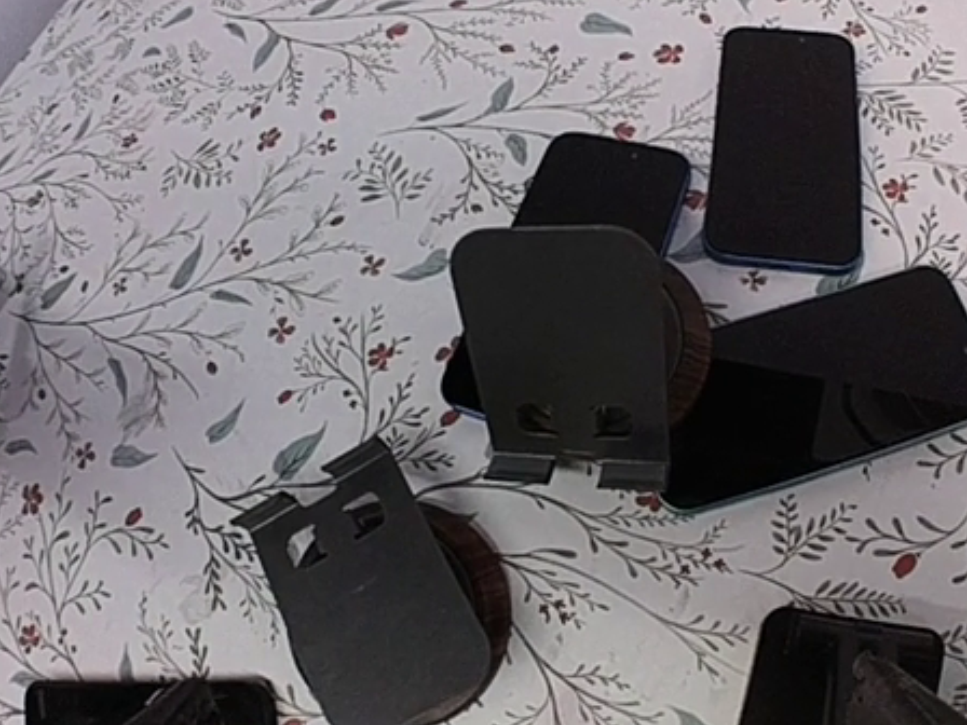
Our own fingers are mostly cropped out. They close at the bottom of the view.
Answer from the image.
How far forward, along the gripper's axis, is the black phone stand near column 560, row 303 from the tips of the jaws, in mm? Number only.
154
